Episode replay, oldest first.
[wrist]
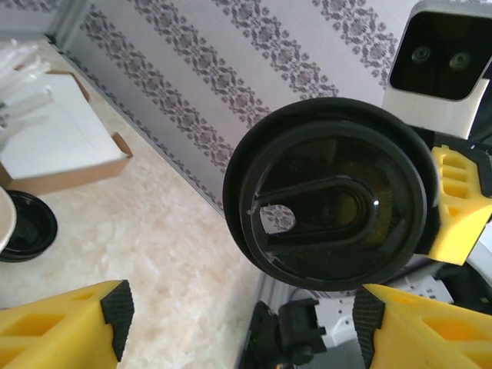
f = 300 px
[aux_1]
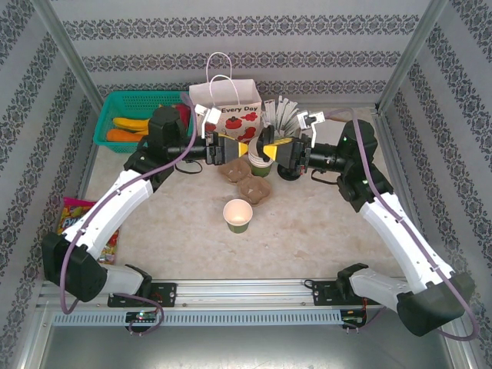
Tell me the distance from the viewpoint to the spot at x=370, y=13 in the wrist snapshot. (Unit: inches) 21.9 inches
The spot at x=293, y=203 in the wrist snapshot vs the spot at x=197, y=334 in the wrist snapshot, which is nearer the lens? The spot at x=293, y=203 in the wrist snapshot
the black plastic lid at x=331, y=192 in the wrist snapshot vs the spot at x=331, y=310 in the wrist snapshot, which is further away The spot at x=331, y=310 in the wrist snapshot
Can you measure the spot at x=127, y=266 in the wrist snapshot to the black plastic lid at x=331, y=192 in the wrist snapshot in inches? 17.0 inches
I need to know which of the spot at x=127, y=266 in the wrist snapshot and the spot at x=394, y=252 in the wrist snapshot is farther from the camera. The spot at x=127, y=266 in the wrist snapshot
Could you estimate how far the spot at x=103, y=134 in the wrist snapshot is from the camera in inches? 21.4 inches
